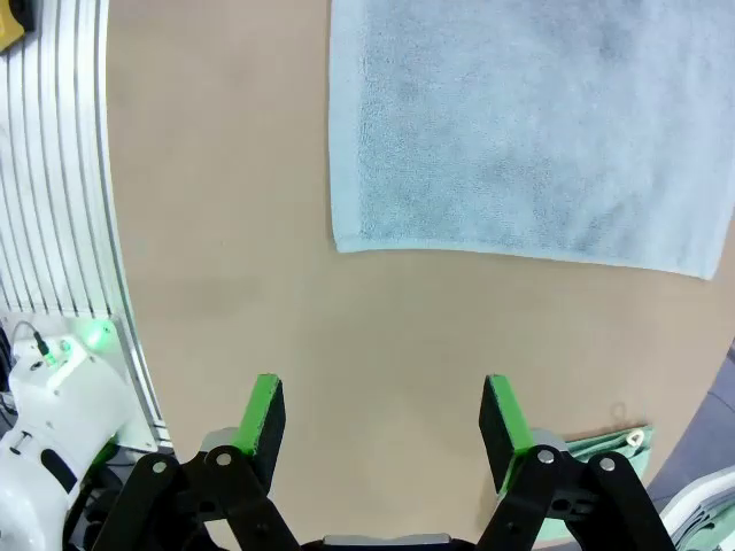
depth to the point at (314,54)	8.8 inches
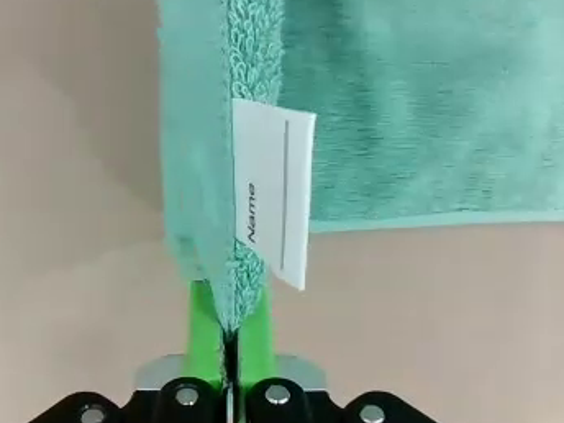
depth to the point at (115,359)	10.5 inches
